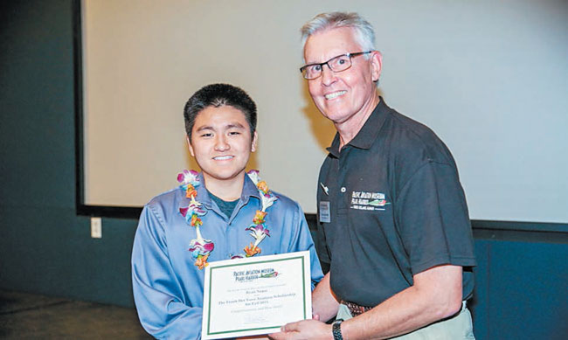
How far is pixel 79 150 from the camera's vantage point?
523cm

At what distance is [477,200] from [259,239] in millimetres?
1767

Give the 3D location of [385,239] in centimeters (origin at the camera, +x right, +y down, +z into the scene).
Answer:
(31, 21, 182)

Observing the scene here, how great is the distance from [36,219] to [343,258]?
4.28 metres

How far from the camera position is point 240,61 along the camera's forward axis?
4406mm

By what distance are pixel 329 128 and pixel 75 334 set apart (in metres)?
2.31

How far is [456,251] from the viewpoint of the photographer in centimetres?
167

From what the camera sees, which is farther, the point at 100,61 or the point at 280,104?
the point at 100,61

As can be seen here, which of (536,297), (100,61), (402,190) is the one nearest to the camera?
(402,190)

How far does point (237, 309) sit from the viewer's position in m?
2.00

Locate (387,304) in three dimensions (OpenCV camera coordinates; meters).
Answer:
(0.29, 0.38, 1.72)

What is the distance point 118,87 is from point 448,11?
2820 millimetres

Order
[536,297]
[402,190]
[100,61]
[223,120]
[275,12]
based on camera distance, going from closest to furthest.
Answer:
[402,190] → [223,120] → [536,297] → [275,12] → [100,61]

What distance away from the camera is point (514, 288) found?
325 centimetres

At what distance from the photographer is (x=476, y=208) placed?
3494 mm

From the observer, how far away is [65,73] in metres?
5.26

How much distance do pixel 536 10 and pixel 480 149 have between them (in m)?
0.81

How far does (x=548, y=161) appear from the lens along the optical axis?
128 inches

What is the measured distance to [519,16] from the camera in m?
3.32

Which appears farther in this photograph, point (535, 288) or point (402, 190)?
point (535, 288)

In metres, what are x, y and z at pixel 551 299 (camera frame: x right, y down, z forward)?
(1.38, 0.67, 3.13)

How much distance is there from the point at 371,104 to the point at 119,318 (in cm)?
340

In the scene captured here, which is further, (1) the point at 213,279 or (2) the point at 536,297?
(2) the point at 536,297
